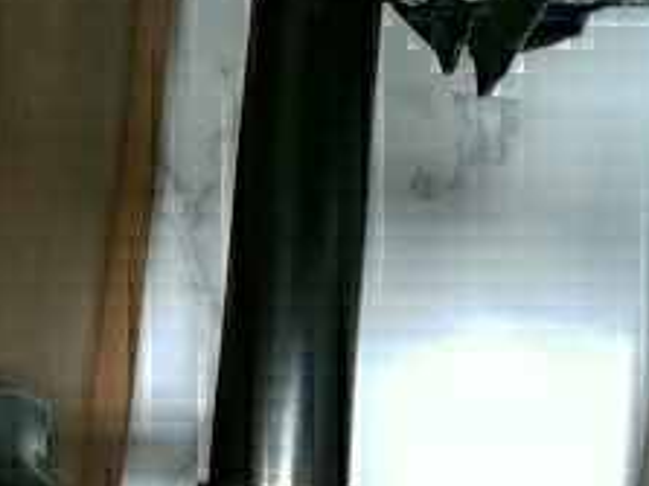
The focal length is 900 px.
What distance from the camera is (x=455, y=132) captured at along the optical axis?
0.21 meters

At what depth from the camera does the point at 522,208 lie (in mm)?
211

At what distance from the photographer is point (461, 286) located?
0.21 meters

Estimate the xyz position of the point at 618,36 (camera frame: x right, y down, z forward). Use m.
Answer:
(0.070, -0.049, 0.216)

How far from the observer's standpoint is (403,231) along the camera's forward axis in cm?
21.2

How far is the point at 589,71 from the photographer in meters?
0.21

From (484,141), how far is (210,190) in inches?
2.65

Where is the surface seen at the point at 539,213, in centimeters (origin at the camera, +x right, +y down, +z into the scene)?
(5.0, -0.7, 21.1)

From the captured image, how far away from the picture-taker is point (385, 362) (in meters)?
0.21

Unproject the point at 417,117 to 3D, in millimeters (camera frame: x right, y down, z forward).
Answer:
(22, -30, 216)

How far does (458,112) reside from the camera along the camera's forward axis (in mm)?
216

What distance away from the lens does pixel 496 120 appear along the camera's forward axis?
0.21 metres

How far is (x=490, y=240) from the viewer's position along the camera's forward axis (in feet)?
0.69
